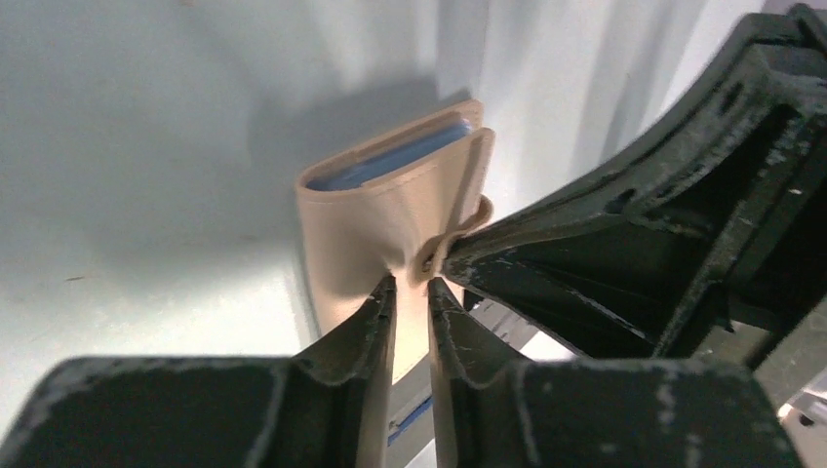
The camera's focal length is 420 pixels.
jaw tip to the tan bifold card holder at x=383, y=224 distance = 0.028 m
